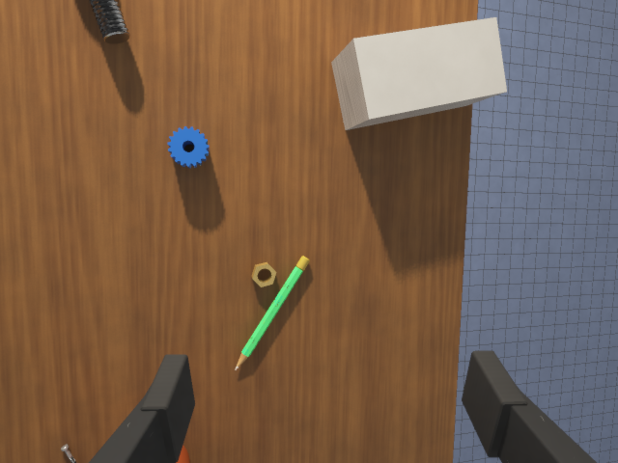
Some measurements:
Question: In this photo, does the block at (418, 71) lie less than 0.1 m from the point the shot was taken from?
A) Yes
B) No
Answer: B) No

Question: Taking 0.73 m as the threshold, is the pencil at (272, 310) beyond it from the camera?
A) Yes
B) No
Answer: B) No

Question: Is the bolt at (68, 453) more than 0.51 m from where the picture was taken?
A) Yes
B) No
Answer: B) No

